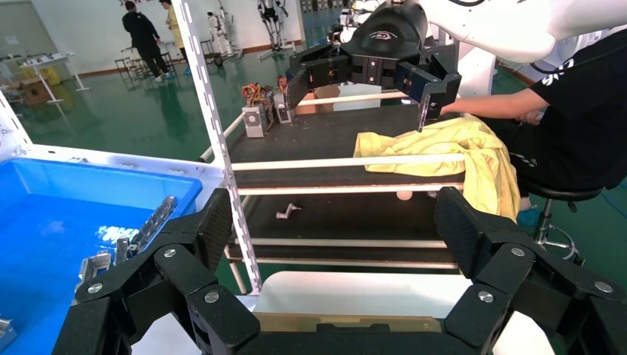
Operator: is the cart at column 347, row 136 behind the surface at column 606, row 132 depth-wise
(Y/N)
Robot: Y
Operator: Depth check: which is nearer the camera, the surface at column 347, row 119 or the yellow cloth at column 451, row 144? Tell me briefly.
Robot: The yellow cloth at column 451, row 144, I think.
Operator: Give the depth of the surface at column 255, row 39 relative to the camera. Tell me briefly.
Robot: Roughly 6.3 metres.
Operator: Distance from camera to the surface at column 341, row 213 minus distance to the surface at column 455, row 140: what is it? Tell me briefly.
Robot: About 0.4 metres further away.
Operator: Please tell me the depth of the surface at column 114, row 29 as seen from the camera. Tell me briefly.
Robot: About 5.7 metres.
